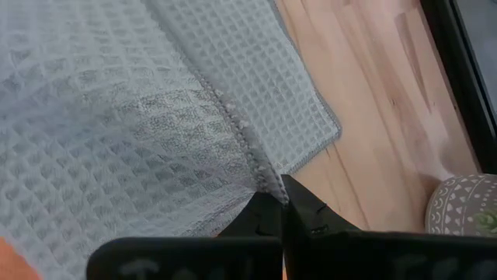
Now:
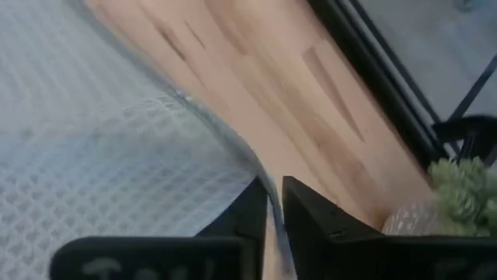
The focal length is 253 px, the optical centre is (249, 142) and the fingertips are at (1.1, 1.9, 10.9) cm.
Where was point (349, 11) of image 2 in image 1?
out of view
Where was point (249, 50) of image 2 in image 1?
[353, 2]
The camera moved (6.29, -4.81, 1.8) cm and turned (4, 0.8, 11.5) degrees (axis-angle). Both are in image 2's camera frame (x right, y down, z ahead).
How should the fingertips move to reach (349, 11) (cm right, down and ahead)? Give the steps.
In image 1: out of view, so can't triangulate
Depth ~ 24.5 cm
Right of the camera = (x - centre x) * depth / focal length = (349 - 249) * 24.5 / 253 = 9.7 cm
Down from the camera = (y - centre y) * depth / focal length = (11 - 142) * 24.5 / 253 = -12.7 cm
From the fingertips = (right, down, depth) - fingertips = (9.7, -12.7, 24.5) - (1.1, 1.9, 10.9) = (8.6, -14.6, 13.6) cm
Between the fingers? no
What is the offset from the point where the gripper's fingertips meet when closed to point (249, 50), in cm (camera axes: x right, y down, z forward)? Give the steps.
In image 1: (353, 2)
Lens distortion: small
Corrected for the turn = (353, 2) rotated by (-4, -0.8, -11.5) degrees = (318, 8)
Parallax in x = 318 - 249 = 69 px
Pixels from centre = 318 - 249 = 69 px
Depth = (focal length * move right - pixels from centre * move ahead) / parallax = (253 * 6.29 - 69 * 1.8) / 69 = (1591.37 - 124.2) / 69 = 1467.17 / 69 = 21.3 cm
Right of the camera = (x - centre x) * depth / focal length = (249 - 249) * 21.3 / 253 = 0.0 cm
Down from the camera = (y - centre y) * depth / focal length = (50 - 142) * 21.3 / 253 = -7.7 cm
From the fingertips = (right, down, depth) - fingertips = (0.0, -7.7, 21.3) - (1.1, 1.9, 10.9) = (-1.1, -9.6, 10.4) cm
Between the fingers? no
